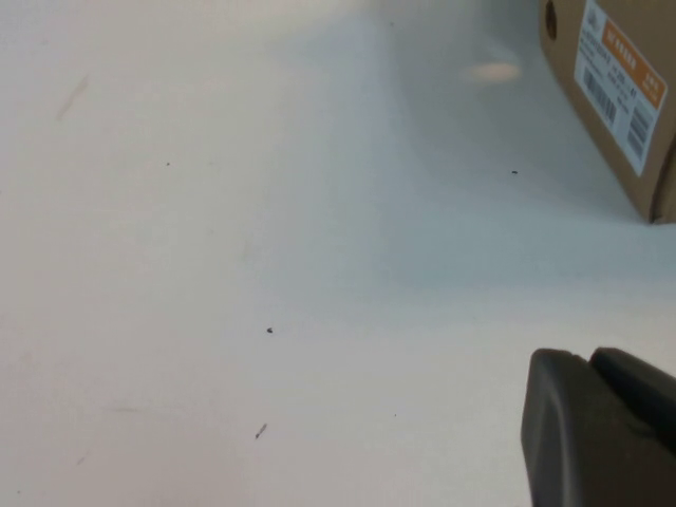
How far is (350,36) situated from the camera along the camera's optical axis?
50.5 cm

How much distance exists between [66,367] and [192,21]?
14.28 inches

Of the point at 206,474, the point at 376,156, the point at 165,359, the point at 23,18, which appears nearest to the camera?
the point at 206,474

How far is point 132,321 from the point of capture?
0.298 m

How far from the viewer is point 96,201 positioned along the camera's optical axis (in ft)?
1.207

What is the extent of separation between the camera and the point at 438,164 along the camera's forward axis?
0.373 metres

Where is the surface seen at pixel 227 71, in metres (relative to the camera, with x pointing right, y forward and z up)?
(-0.079, 0.475, 0.145)

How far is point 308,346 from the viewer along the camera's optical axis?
0.281 metres

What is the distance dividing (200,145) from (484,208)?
18.2cm

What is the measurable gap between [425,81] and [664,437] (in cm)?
39.4

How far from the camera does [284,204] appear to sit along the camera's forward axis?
13.99 inches

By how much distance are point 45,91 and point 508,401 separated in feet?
1.300

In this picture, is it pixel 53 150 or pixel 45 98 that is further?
pixel 45 98

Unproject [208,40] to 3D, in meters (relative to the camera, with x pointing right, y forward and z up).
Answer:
(-0.101, 0.515, 0.182)

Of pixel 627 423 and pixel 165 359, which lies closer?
pixel 627 423

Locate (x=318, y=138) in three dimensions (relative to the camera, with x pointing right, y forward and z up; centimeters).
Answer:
(-1.0, 40.2, 8.1)

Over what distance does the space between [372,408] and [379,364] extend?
2.2cm

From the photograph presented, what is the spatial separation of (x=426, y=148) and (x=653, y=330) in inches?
6.65

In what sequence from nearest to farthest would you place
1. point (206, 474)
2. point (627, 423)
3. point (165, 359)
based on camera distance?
point (627, 423), point (206, 474), point (165, 359)

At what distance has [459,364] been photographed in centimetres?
26.9

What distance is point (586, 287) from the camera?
29.6 cm

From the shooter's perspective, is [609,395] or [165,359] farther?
[165,359]

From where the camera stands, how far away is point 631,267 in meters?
0.304
